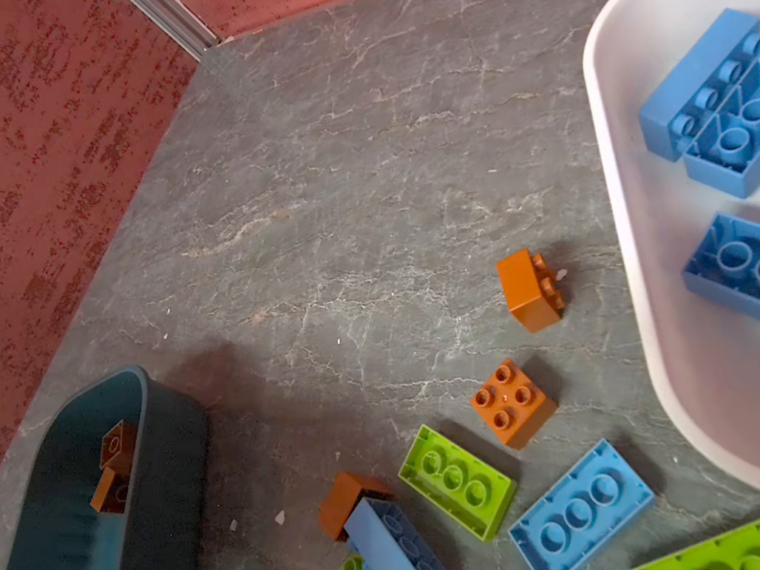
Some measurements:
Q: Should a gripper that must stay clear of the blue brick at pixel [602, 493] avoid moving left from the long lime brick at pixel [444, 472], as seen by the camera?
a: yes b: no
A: b
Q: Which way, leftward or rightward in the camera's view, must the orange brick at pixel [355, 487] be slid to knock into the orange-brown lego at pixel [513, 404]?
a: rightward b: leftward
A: a
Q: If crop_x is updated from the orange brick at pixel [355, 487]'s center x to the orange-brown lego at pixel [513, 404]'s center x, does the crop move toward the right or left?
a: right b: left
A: a
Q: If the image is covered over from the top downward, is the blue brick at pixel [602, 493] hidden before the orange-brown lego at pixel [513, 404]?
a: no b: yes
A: a
